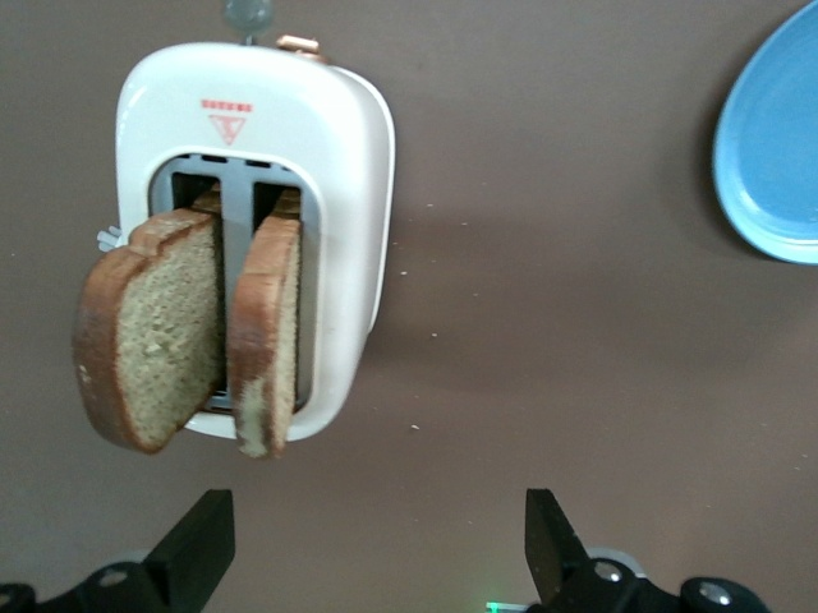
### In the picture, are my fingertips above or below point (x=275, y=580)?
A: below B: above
B: above

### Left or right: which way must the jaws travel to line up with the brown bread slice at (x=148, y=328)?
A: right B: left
B: left

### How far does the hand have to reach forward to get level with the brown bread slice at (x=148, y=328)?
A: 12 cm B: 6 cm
B: 6 cm

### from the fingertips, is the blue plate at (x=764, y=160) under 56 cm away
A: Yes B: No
A: Yes

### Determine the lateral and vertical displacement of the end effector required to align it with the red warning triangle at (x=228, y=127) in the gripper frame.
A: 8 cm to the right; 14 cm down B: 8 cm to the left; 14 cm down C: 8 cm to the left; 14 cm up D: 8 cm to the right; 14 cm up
C: 8 cm to the left; 14 cm up

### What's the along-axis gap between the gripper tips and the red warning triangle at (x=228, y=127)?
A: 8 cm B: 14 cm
A: 8 cm

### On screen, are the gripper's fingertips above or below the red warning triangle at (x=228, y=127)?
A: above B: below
B: below

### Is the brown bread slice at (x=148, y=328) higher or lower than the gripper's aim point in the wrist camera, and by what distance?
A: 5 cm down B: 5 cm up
B: 5 cm up

